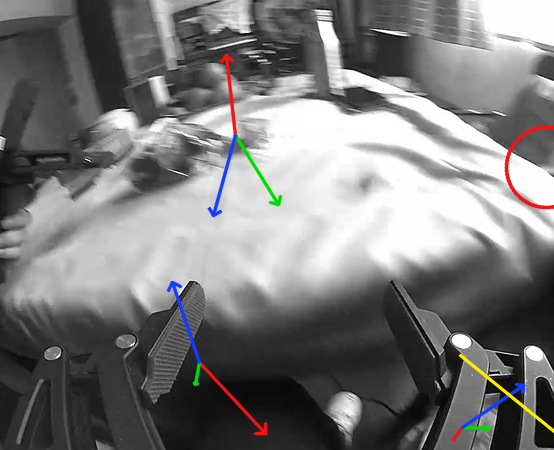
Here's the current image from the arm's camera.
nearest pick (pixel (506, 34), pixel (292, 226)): Pixel (292, 226)
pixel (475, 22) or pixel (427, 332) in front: Pixel (427, 332)
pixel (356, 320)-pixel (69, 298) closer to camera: Pixel (356, 320)
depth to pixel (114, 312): 19.5 centimetres
